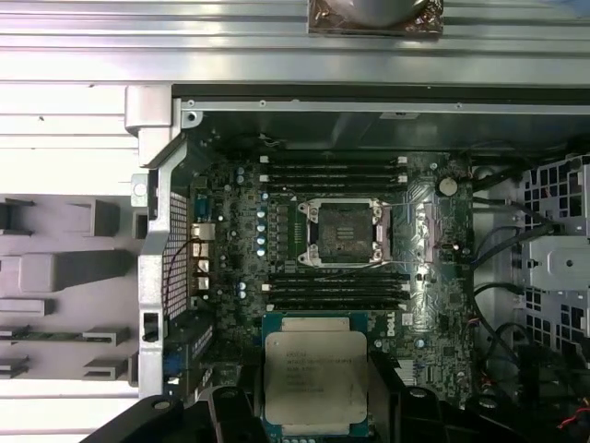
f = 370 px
Tell me how far into the scene the point at [133, 189] sits, measured from the camera. [metres] Roughly is fine.
Answer:
0.27
Pick the farther one: the point at [141, 101] or the point at [110, 214].
Answer:
point at [110, 214]
Distance of the point at [333, 200] from camera < 0.79 m? Write 1 for yes and 0 for no.
Answer:
1
Ranking the point at [54, 310] and the point at [285, 112] by distance from the camera, which comes out farther?
Answer:
point at [54, 310]
distance camera the point at [411, 306]
[metres] Roughly is fine.
Answer:
0.40
What's the straight distance from the point at [333, 200] over to the point at [411, 306]? [metres] Roughly is fine.
Answer:
0.15
